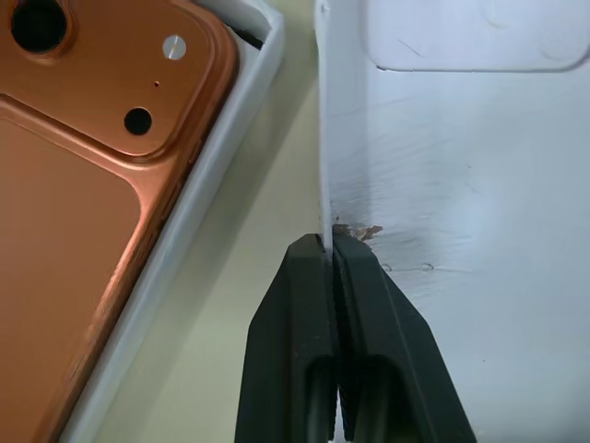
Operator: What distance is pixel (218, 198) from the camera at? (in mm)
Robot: 116 millimeters.
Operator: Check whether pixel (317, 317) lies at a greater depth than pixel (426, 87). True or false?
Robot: False.
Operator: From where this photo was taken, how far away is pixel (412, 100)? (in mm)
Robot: 106 millimeters.
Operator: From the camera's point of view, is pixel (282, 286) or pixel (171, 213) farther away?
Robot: Pixel (171, 213).
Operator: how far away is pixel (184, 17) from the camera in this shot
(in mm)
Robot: 90 millimeters.
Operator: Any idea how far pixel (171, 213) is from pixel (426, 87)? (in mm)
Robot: 81 millimeters.
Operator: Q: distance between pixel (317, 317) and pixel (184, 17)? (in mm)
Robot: 79 millimeters.
